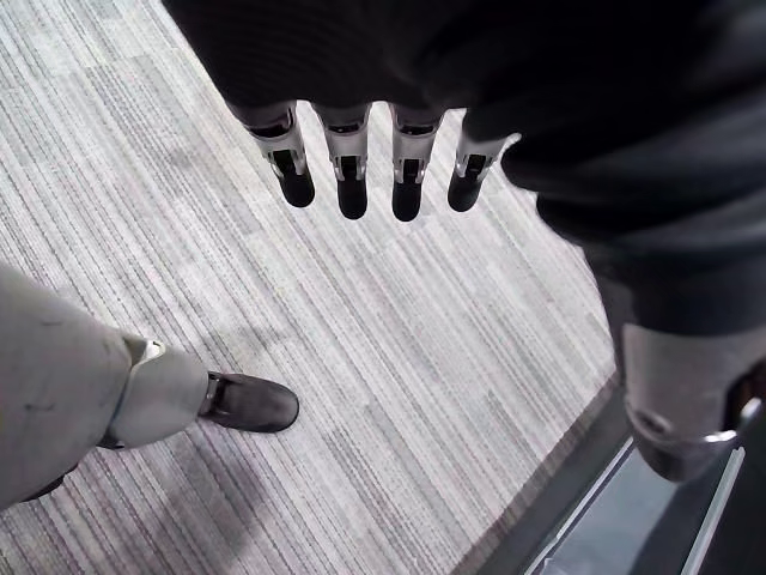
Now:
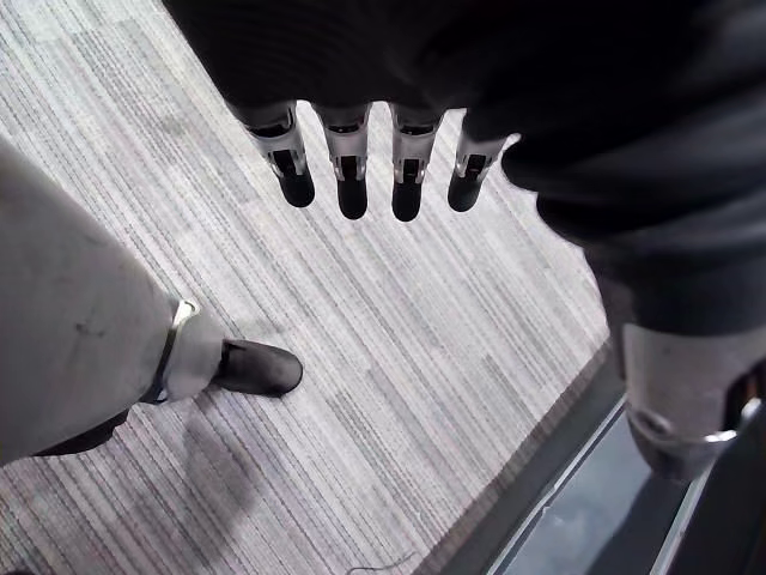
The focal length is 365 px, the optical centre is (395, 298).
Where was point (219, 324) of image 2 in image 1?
[214, 357]
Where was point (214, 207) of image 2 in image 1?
[218, 239]
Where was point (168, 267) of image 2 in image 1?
[169, 299]
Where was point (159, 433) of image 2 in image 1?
[152, 469]
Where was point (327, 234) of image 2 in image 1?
[329, 265]
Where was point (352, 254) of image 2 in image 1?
[353, 286]
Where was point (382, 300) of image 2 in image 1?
[382, 333]
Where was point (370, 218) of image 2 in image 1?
[372, 250]
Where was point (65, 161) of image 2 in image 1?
[73, 192]
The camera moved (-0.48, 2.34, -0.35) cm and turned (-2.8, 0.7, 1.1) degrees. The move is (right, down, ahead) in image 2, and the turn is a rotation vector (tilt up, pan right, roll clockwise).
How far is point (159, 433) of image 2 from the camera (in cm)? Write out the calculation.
Same point in image 1: (152, 469)
Lens distortion: small
Corrected for the turn = (152, 469) rotated by (2.8, -0.7, -1.1) degrees = (154, 454)
Parallax in y = 454 - 433 = 21 px
Pixels from centre = 454 - 298 = 156 px
Depth = (focal length * move down - pixels from centre * move ahead) / parallax = (365 * 2.34 - 156 * (-0.35)) / 21 = (854.1 - (-54.6)) / 21 = 908.7 / 21 = 43.3 cm
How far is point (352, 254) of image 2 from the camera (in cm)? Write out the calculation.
Same point in image 1: (353, 286)
Lens distortion: small
Corrected for the turn = (353, 286) rotated by (2.8, -0.7, -1.1) degrees = (348, 269)
Parallax in y = 269 - 254 = 15 px
Pixels from centre = 269 - 298 = -29 px
Depth = (focal length * move down - pixels from centre * move ahead) / parallax = (365 * 2.34 - (-29) * (-0.35)) / 15 = (854.1 - 10.15) / 15 = 843.95 / 15 = 56.3 cm
